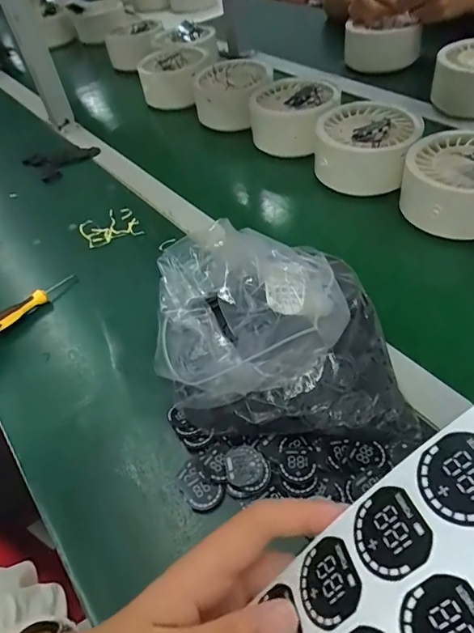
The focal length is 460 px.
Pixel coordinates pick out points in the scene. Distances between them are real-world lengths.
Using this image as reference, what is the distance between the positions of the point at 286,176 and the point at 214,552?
0.623 m

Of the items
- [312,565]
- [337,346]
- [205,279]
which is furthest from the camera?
[205,279]

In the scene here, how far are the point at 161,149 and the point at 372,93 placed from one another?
0.408 metres

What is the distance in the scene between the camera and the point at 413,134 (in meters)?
0.582

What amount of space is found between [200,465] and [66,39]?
1214mm

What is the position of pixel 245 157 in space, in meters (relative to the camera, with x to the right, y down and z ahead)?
(0.014, -0.267, 0.774)

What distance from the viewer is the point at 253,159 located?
30.14 inches

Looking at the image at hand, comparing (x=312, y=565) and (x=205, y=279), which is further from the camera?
(x=205, y=279)

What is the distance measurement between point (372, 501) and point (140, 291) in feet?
1.986

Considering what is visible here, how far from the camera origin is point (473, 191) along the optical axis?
50.0 centimetres

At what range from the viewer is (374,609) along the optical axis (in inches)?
6.25

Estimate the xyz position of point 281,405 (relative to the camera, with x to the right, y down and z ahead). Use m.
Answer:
(0.037, 0.073, 0.375)

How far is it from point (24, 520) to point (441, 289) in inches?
24.36

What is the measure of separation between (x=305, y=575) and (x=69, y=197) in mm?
723

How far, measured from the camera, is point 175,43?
3.138 feet

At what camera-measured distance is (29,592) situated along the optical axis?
303mm

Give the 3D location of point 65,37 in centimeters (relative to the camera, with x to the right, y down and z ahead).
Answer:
(-43.1, -70.2, 116.1)

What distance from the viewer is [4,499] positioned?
0.574m

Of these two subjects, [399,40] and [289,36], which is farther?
[289,36]

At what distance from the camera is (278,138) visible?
2.170 ft

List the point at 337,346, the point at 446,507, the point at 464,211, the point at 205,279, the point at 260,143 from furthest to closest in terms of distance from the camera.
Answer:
the point at 260,143 → the point at 464,211 → the point at 205,279 → the point at 337,346 → the point at 446,507

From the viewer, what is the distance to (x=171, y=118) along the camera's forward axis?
923 mm

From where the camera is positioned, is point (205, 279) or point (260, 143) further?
point (260, 143)
